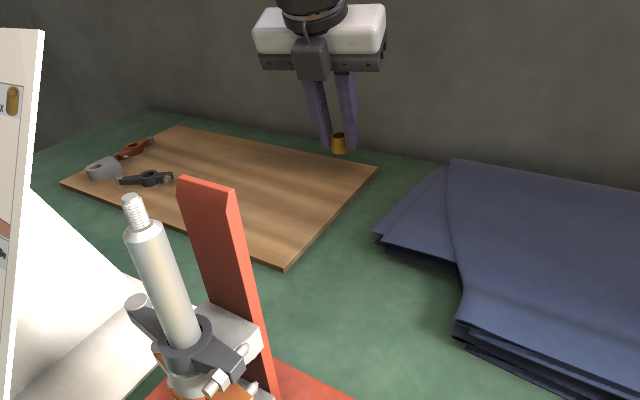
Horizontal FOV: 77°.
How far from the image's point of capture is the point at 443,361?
32.6cm

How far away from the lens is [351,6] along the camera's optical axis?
0.393 metres

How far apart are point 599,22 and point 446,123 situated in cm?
20.2

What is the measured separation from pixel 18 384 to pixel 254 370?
218 mm

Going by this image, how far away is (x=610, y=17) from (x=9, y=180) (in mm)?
549

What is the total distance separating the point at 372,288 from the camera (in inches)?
15.67

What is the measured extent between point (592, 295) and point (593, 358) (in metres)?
0.062

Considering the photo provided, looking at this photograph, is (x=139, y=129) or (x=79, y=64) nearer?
(x=139, y=129)

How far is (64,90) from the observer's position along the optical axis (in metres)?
1.077

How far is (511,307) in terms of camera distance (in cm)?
33.4

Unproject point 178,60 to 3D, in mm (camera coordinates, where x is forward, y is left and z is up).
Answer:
(790, 279, 275)

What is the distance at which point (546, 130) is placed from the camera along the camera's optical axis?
1.664ft

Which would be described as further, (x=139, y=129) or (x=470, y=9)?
(x=139, y=129)

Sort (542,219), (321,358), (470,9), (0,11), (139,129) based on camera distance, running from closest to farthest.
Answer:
(321,358) < (542,219) < (470,9) < (139,129) < (0,11)

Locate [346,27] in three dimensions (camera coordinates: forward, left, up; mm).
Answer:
(373, -25, 161)

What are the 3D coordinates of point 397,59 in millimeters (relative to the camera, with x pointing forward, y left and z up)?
(561, -108, 197)

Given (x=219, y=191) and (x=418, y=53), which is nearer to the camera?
(x=219, y=191)

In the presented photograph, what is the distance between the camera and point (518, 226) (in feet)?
1.370

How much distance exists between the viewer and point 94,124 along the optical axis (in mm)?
1086

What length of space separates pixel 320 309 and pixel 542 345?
0.185 meters

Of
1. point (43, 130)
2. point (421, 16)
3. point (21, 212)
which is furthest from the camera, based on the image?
point (43, 130)

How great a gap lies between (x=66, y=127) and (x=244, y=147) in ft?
2.654

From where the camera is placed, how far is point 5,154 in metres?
0.229
